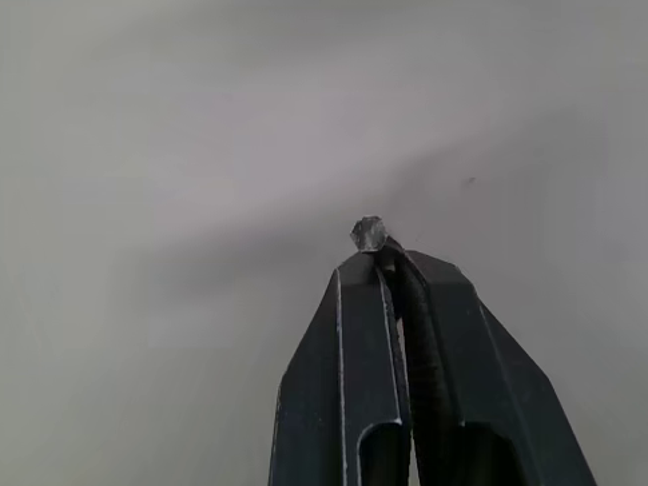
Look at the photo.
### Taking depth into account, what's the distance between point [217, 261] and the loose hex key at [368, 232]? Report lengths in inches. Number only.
1.2

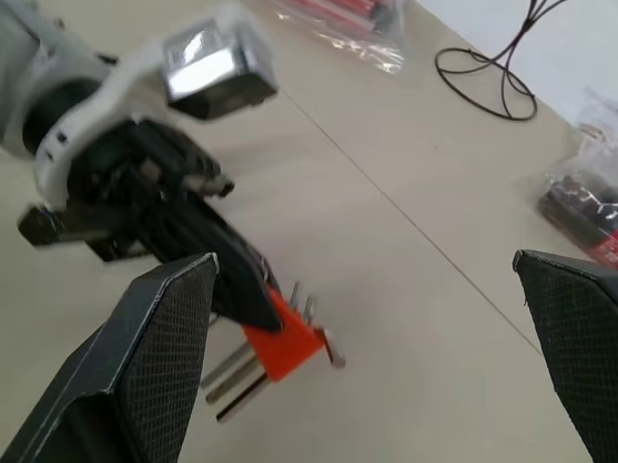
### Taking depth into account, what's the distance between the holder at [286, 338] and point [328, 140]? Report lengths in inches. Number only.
11.8

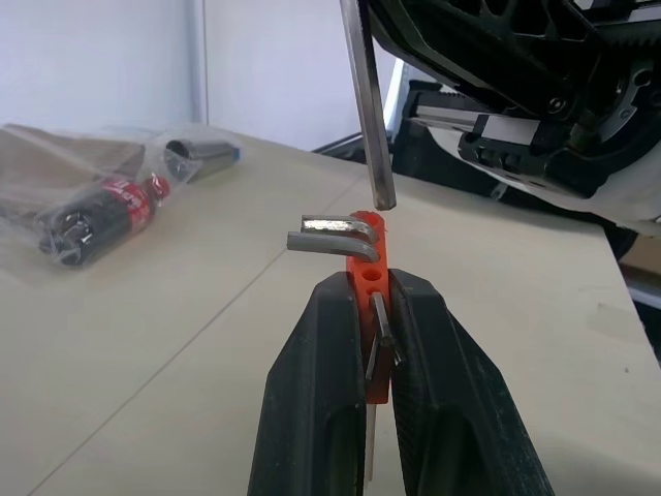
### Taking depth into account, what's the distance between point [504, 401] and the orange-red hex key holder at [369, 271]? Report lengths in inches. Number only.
1.5

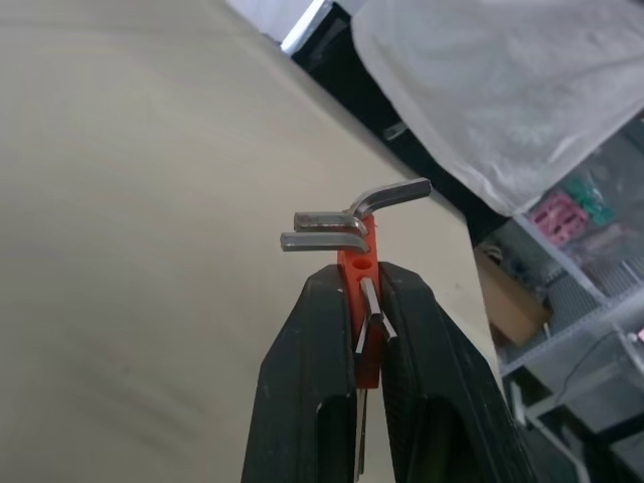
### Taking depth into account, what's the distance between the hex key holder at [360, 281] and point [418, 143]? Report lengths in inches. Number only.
22.1

